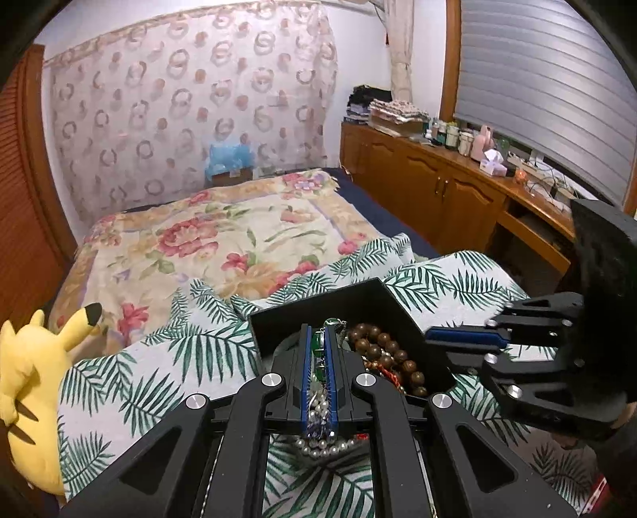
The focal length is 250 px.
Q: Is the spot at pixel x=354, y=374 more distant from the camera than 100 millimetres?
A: no
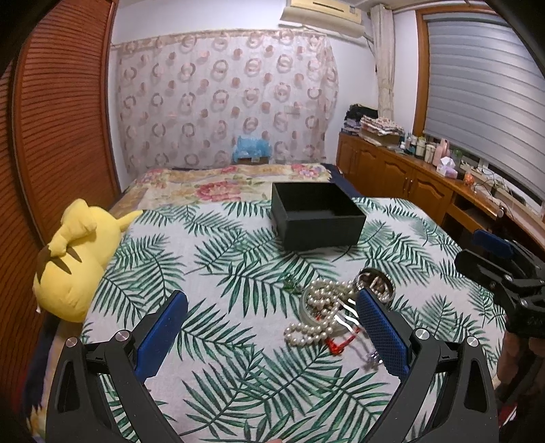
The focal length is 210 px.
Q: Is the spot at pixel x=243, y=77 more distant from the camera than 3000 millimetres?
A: no
